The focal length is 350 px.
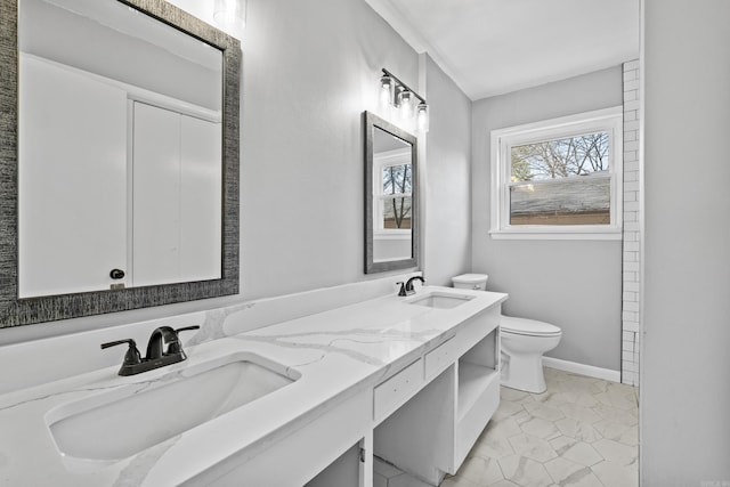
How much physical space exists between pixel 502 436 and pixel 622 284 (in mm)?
1618

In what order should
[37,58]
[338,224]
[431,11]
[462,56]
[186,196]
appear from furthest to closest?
[462,56] > [431,11] > [338,224] > [186,196] > [37,58]

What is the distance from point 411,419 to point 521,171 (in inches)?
98.6

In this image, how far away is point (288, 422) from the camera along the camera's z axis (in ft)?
2.23

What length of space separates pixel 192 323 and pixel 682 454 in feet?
4.53

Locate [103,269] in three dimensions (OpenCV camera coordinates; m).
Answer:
(-0.71, 0.07, 0.94)

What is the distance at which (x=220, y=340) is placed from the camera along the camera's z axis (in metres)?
1.18

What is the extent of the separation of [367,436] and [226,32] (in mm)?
1416

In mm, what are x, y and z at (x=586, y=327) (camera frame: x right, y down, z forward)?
(1830, 696, 2859)

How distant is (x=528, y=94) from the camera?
3113 mm

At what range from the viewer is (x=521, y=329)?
2.55 meters

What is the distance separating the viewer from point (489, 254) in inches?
130

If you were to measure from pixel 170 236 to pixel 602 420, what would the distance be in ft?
8.65

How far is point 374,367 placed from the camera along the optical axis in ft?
3.14

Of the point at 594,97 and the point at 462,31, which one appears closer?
the point at 462,31

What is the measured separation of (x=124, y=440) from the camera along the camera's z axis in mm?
790

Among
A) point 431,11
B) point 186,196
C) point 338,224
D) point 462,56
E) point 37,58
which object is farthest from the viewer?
point 462,56

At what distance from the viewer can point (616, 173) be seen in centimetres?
277

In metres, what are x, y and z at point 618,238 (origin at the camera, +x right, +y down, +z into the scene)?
(1.98, -0.04, 2.71)

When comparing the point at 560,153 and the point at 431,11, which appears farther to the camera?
the point at 560,153

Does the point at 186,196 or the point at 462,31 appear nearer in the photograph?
the point at 186,196

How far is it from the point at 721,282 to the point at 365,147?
5.04 feet

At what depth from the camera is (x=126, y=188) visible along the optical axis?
0.97 meters
